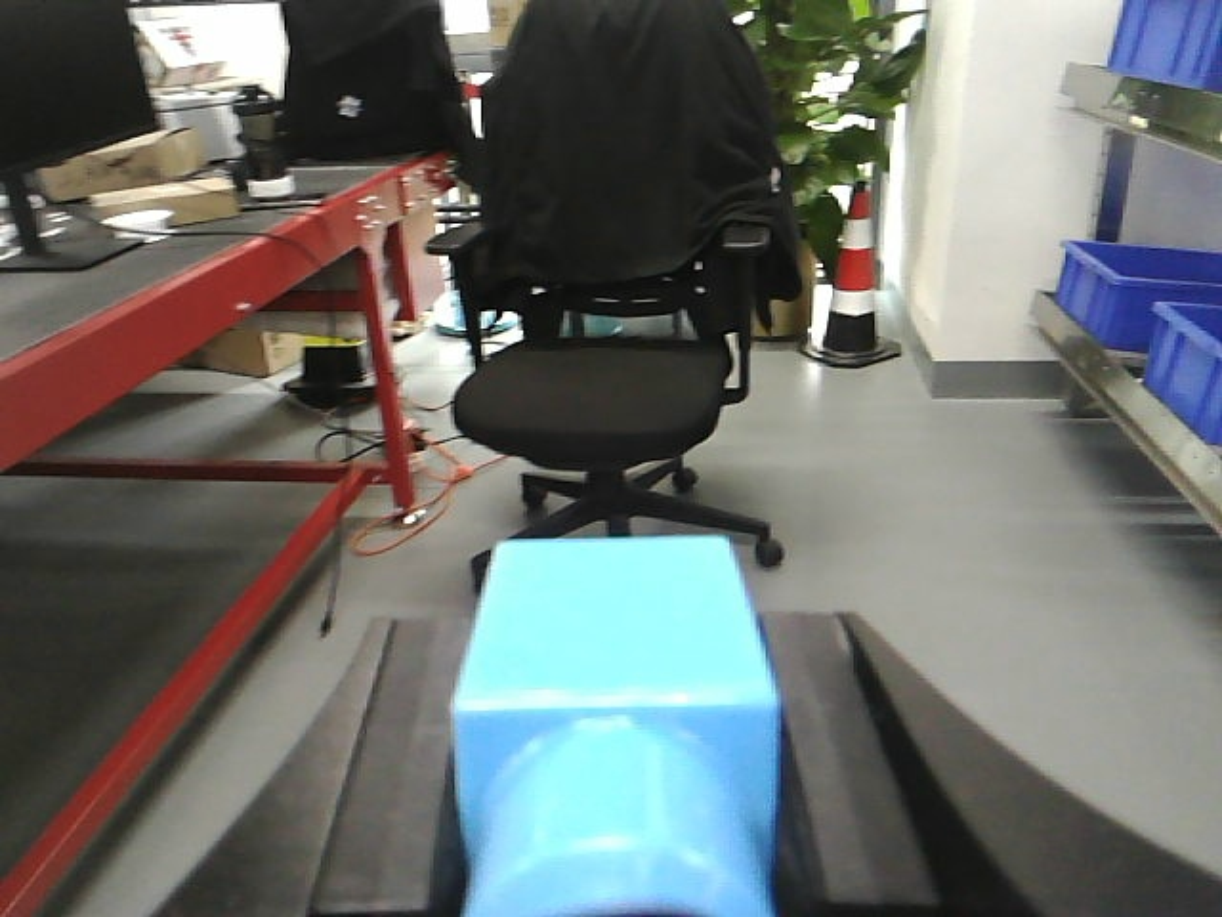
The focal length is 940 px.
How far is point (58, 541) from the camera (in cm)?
221.1
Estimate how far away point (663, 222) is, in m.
1.861
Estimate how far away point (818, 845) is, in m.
0.076
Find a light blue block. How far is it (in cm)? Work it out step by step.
Location: (615, 698)
Endpoints: (453, 725), (781, 725)
Apparent size = 781 - 453 = 328 px
Actual size ~ 3.0 cm
Distance from the camera = focal length * actual size / apparent size = 940 * 3.0 / 328 = 8.6 cm
